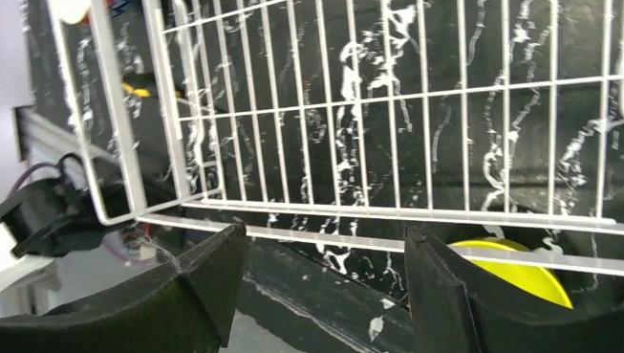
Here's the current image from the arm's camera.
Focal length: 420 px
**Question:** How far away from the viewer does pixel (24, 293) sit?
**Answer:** 67.1 centimetres.

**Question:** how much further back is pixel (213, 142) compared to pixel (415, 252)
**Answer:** 35.1 centimetres.

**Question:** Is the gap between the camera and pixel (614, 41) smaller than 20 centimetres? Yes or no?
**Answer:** No.

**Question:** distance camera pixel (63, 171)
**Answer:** 62.1 centimetres.

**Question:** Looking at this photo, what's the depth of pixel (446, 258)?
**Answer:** 10.3 centimetres.

